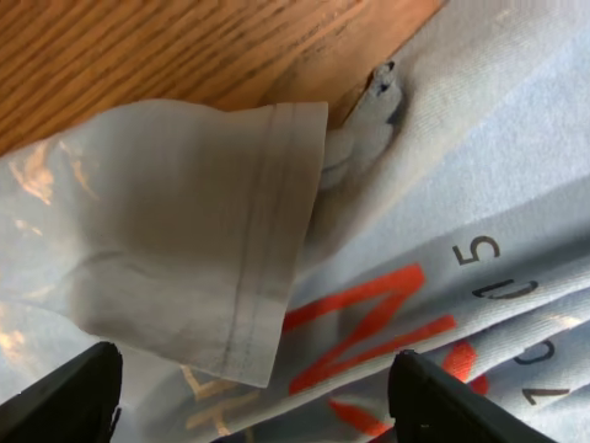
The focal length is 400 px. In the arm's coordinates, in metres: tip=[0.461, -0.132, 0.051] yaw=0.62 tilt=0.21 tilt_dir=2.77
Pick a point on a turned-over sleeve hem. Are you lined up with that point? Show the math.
Turned-over sleeve hem: at (251, 245)
Where the gripper would land: (270, 295)
Gap right in the image ≈ -0.006 m
Gap up in the image ≈ 0.017 m
Image right, in the arm's axes = (cos(yaw), sin(yaw)) = (cos(0.62), sin(0.62)) = (0.814, 0.581)
Image up, in the arm's axes = (-sin(yaw), cos(yaw)) = (-0.581, 0.814)
Move = gap right · image right + gap up · image up = -0.006 · (0.814, 0.581) + 0.017 · (-0.581, 0.814) = (-0.015, 0.010) m
Goal = tip + move = (0.461, -0.132) + (-0.015, 0.010) = (0.446, -0.122) m
Distance to move = √((-0.015)² + 0.010²) = 0.018 m
Lined up (within 0.02 m)? 0.018 < 0.02, so yes
